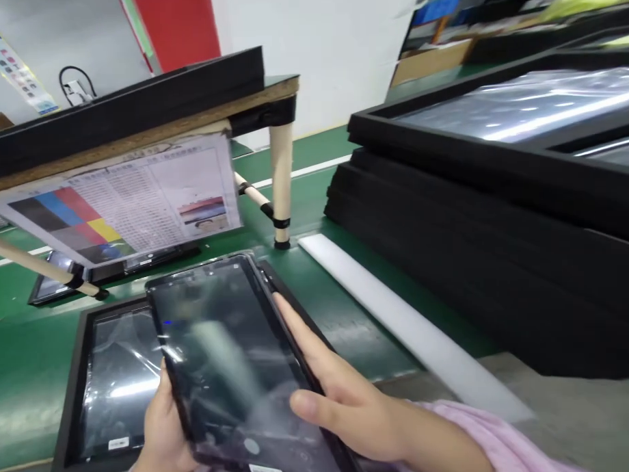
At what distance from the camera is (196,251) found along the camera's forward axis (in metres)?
0.501

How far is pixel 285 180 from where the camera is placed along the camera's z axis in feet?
1.152

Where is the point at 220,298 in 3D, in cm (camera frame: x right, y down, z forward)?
(-8.7, 8.9, 21.2)

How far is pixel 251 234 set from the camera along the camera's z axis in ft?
1.971

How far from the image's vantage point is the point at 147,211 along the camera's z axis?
0.807 feet

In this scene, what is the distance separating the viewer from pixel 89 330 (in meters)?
0.292

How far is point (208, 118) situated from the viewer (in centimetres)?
20.3

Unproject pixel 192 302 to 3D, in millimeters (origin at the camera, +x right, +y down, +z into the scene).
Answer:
(-122, 102, 213)

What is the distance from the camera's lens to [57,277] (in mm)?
247

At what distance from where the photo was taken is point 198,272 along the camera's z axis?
21.8cm

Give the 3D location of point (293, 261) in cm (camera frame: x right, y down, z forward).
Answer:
(-4.2, 7.7, 53.5)

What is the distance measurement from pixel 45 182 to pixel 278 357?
34.0 cm

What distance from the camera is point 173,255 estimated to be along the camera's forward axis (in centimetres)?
46.1

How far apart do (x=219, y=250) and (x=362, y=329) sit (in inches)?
13.66

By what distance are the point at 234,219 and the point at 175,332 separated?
242 millimetres

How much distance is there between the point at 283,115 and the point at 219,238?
1.332 ft
